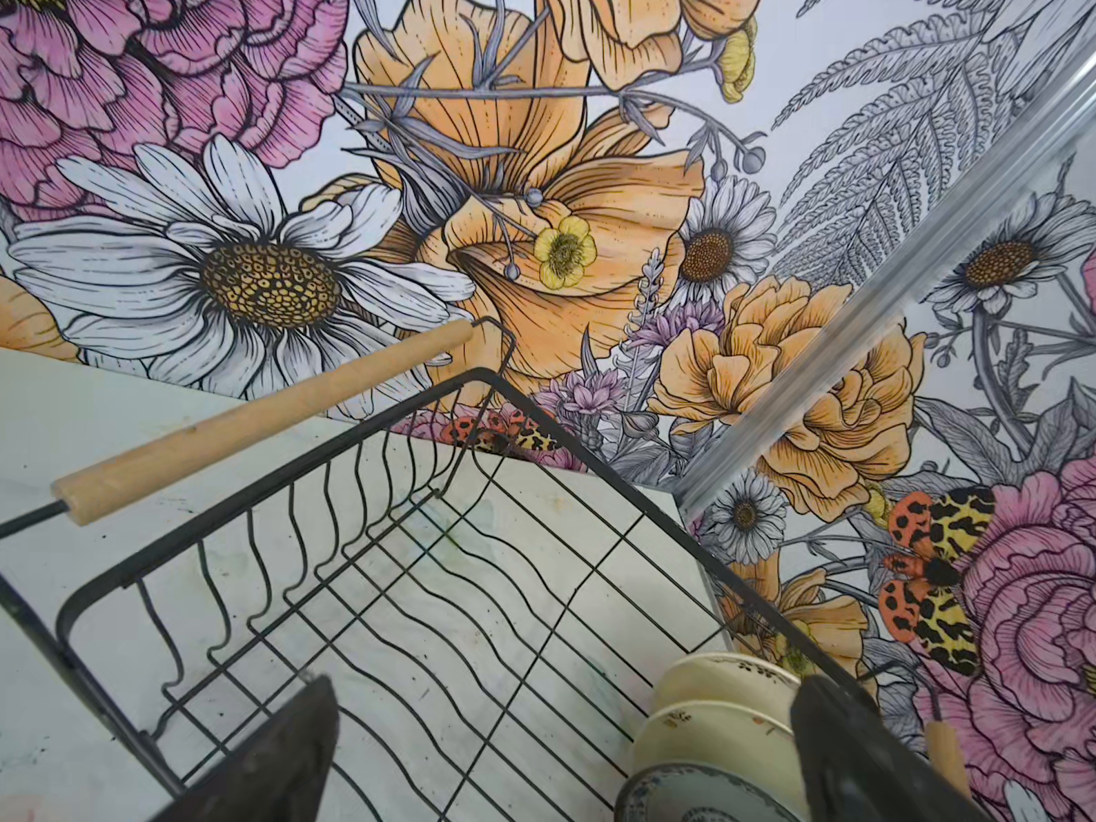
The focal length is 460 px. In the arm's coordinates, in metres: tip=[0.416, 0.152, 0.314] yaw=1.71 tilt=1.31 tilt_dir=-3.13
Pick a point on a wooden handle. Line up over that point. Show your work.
Wooden handle: pixel (99, 490)
Where the gripper would land: below the picture
Error right in the picture ≈ -0.143 m
Error up in the picture ≈ 0.086 m
Picture right, in the arm's axes = (cos(yaw), sin(yaw)) = (cos(1.71), sin(1.71)) = (-0.139, 0.990)
Picture up, in the arm's axes = (-sin(yaw), cos(yaw)) = (-0.990, -0.139)
Move = error right · picture right + error up · picture up = -0.143 · (-0.139, 0.990) + 0.086 · (-0.990, -0.139) = (-0.065, -0.154) m
Target = tip + move = (0.416, 0.152) + (-0.065, -0.154) = (0.351, -0.002) m
Length of the move = √((-0.065)² + (-0.154)²) = 0.167 m
Lined up before moving (within 0.02 m)? 0.167 ≥ 0.02, so no
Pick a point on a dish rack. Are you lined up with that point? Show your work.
Dish rack: pixel (494, 593)
Where the gripper would land: below the picture
Error right in the picture ≈ 0.080 m
Error up in the picture ≈ 0.200 m
Picture right, in the arm's axes = (cos(yaw), sin(yaw)) = (cos(1.71), sin(1.71)) = (-0.139, 0.990)
Picture up, in the arm's axes = (-sin(yaw), cos(yaw)) = (-0.990, -0.139)
Move = error right · picture right + error up · picture up = 0.080 · (-0.139, 0.990) + 0.200 · (-0.990, -0.139) = (-0.209, 0.051) m
Target = tip + move = (0.416, 0.152) + (-0.209, 0.051) = (0.207, 0.203) m
Length of the move = √((-0.209)² + 0.051²) = 0.215 m
Lined up (within 0.02 m)? 0.215 ≥ 0.02, so no
